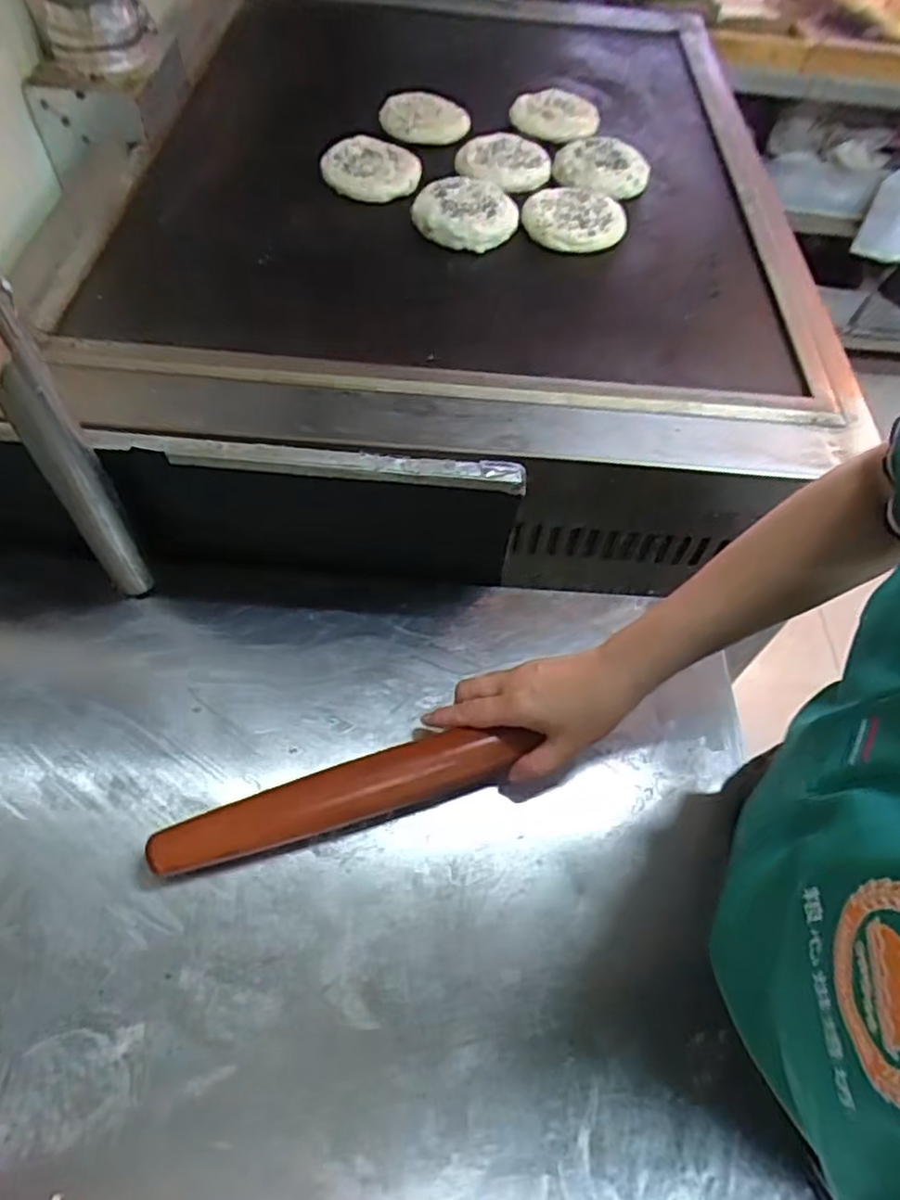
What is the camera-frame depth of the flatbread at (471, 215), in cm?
80.5
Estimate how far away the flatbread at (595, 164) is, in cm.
86.1
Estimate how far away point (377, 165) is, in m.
0.85
